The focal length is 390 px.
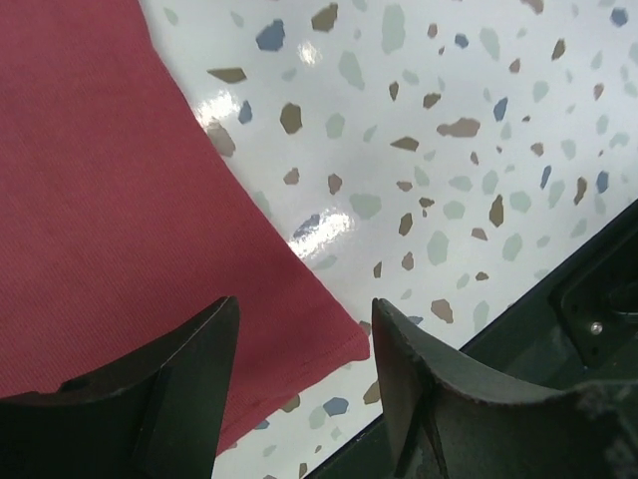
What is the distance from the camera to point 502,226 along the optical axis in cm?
25.7

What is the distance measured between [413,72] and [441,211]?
3.31 inches

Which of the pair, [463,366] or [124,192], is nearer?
[463,366]

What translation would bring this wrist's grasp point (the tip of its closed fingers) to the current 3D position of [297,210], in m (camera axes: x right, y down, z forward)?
(-0.007, -0.042, 0.065)

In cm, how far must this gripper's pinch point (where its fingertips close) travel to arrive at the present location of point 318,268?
7.3

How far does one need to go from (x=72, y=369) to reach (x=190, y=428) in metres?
0.126

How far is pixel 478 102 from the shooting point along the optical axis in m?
0.242

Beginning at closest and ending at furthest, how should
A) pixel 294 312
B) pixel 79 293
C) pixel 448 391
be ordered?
pixel 448 391 → pixel 79 293 → pixel 294 312

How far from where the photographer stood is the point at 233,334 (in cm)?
13.9

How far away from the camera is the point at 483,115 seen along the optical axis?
0.244 meters

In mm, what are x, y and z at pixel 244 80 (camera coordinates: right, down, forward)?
(-41, -83, 198)

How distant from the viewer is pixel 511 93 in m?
0.249

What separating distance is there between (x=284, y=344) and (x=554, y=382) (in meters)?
0.204

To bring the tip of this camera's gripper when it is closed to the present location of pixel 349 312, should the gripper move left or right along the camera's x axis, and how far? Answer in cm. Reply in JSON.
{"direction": "right", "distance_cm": 2.2}

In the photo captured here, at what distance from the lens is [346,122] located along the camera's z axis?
21.7cm

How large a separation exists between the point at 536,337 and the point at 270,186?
213 millimetres

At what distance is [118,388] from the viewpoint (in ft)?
0.221

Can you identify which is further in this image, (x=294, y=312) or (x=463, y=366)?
(x=294, y=312)

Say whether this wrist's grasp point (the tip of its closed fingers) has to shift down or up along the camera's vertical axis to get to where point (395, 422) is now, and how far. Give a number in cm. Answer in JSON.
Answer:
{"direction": "down", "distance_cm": 2.5}

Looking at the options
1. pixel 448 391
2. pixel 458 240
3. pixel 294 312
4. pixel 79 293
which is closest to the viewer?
pixel 448 391

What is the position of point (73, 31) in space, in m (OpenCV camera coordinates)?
(-0.113, -0.095, 0.173)

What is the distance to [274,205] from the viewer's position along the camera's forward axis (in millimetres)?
209

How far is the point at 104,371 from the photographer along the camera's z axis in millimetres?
80

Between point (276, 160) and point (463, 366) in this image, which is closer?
point (463, 366)

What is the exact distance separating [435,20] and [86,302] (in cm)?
24.4

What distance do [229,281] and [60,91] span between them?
117mm

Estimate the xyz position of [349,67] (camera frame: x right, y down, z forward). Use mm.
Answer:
(13, -97, 214)
